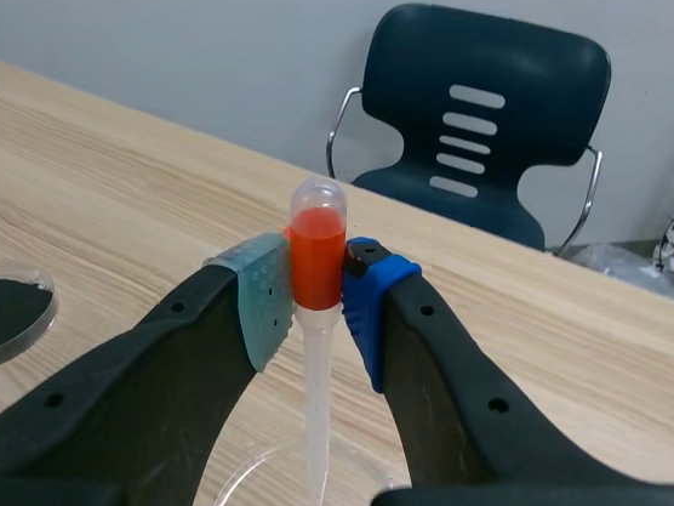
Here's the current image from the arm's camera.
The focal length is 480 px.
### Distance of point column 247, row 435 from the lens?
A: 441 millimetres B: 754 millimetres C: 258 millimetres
C

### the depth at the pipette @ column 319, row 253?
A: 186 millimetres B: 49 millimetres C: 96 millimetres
C

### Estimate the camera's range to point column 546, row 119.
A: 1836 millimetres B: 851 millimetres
B

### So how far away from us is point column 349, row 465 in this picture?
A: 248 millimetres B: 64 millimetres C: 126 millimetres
A

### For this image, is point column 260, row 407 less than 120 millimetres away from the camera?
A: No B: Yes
A

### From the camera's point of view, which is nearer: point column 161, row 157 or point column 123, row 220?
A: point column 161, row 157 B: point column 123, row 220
B

